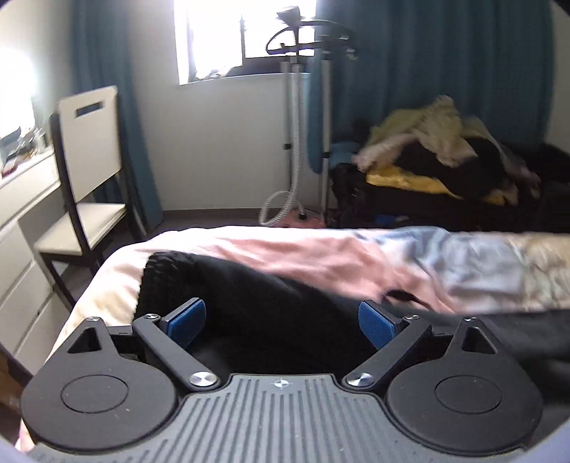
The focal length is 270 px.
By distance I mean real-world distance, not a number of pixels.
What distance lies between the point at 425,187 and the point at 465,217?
210 millimetres

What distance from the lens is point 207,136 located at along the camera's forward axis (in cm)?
136.8

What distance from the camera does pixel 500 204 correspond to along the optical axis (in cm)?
85.1

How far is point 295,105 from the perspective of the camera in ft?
3.212

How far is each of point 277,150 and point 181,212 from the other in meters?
0.762

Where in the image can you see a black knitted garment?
[257, 306]

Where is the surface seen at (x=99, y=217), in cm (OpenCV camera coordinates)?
(-74.9, -9.1, 91.5)

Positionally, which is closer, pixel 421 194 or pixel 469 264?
pixel 469 264

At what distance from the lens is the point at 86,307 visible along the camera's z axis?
26.1cm

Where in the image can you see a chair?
[89,199]

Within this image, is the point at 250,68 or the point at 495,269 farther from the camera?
the point at 250,68

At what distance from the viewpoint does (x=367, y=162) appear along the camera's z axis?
1003mm

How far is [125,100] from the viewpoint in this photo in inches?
44.86

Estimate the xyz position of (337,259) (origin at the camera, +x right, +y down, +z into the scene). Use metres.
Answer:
(0.071, 0.026, 0.328)

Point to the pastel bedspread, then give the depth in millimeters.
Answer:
(321, 253), 337 millimeters

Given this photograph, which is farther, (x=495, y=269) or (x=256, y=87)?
(x=256, y=87)

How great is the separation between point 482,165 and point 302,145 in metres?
0.804

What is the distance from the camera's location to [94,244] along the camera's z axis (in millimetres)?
809

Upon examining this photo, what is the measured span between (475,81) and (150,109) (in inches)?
73.31

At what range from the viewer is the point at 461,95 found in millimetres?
1040

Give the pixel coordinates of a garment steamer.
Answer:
(303, 142)
